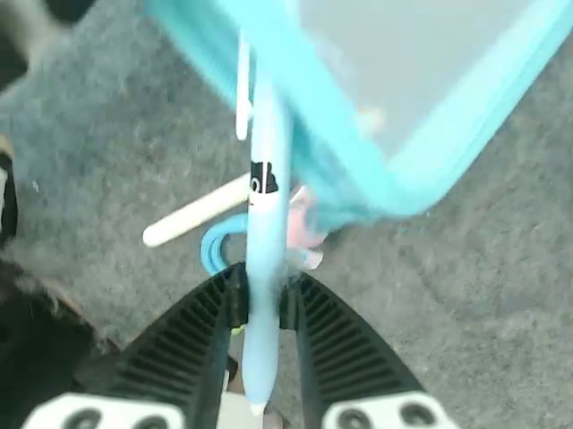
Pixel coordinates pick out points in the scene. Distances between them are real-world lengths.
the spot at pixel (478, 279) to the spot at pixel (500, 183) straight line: 2.4 inches
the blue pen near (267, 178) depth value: 4.5 inches
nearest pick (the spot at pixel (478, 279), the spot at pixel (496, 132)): the spot at pixel (496, 132)
